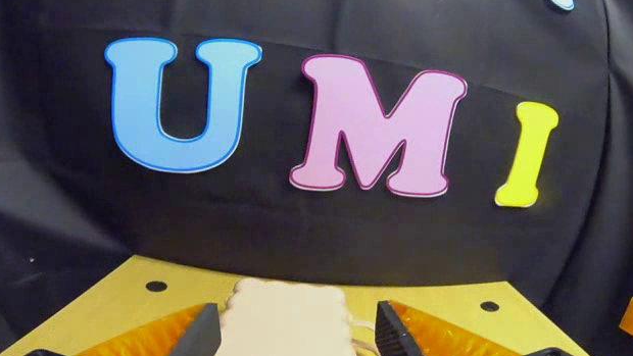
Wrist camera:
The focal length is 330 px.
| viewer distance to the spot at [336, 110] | 0.630 m. |
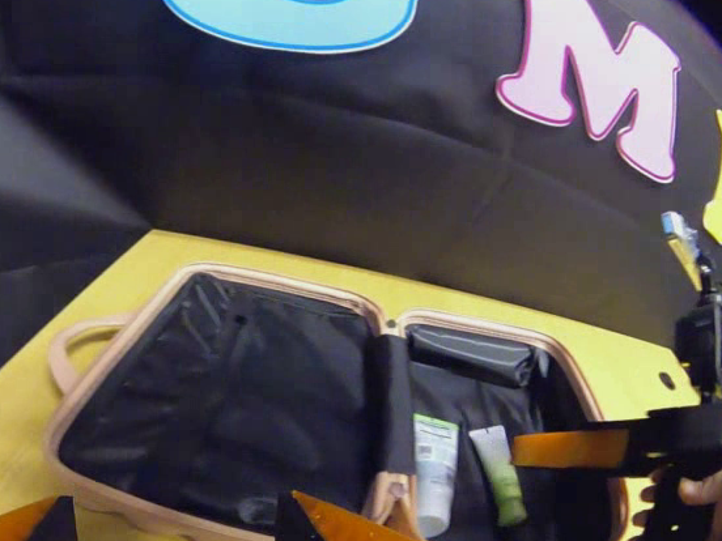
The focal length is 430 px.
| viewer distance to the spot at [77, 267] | 0.531 m. |
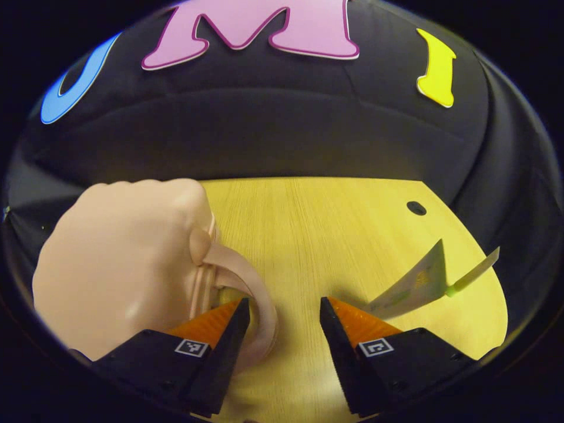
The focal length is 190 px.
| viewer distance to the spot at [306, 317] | 0.203 m. |
